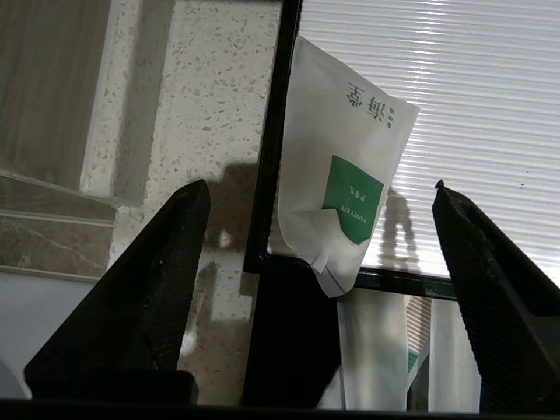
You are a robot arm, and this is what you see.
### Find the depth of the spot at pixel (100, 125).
Approximately 207 millimetres

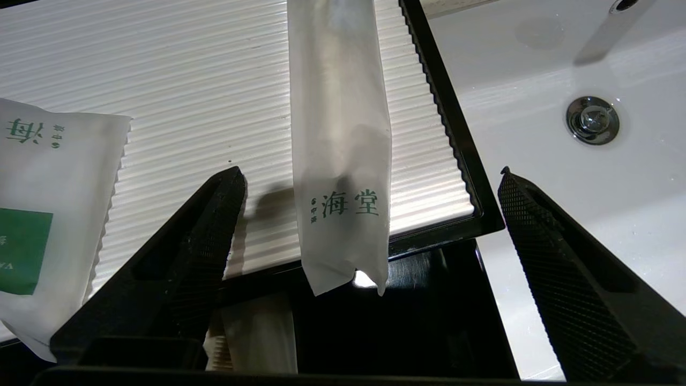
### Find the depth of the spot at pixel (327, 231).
Approximately 112 millimetres

